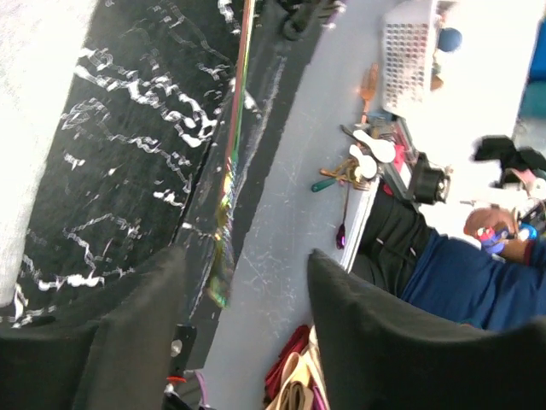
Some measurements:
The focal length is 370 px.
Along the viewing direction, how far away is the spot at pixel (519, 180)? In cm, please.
207.3 cm
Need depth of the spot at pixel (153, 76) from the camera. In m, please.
0.328 m
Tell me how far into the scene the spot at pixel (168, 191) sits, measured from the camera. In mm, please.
370 mm
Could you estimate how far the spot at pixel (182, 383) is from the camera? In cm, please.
45.1 cm
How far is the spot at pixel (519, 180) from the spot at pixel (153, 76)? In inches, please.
89.2 in
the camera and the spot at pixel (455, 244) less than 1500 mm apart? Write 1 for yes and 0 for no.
1
